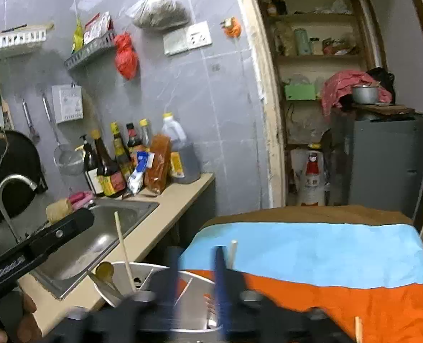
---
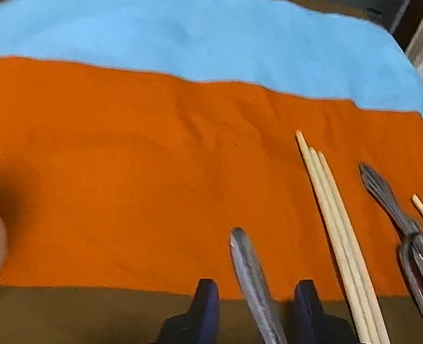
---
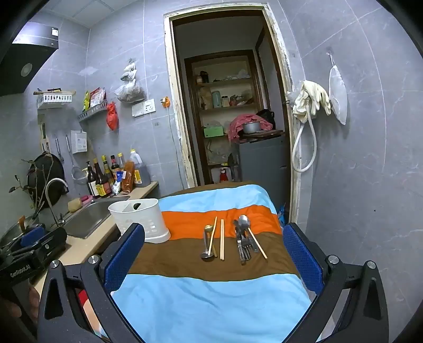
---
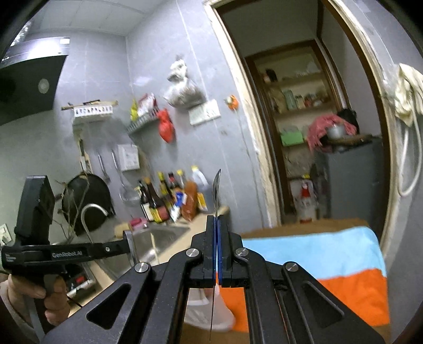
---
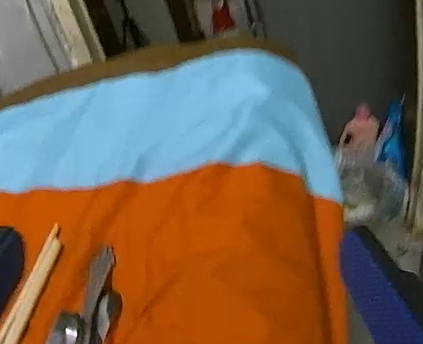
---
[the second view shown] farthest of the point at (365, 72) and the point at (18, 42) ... point at (365, 72)
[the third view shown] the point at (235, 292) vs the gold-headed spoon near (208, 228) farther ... gold-headed spoon near (208, 228)
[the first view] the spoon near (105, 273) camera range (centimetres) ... 24.1
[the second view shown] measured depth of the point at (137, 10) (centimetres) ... 27.0
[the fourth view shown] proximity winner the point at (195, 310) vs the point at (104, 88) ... point at (195, 310)
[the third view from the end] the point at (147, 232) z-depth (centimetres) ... 44.8
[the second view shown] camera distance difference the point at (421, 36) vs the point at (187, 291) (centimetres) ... 54.0
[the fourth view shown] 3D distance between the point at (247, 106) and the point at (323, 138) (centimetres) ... 109.7
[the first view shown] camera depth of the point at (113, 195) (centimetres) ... 78.5
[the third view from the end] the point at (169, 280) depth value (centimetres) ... 30.6
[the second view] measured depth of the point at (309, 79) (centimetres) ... 25.3
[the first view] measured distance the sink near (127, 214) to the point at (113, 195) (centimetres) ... 17.0
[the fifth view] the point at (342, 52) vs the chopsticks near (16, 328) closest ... chopsticks near (16, 328)
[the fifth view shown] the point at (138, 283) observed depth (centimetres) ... 24.0
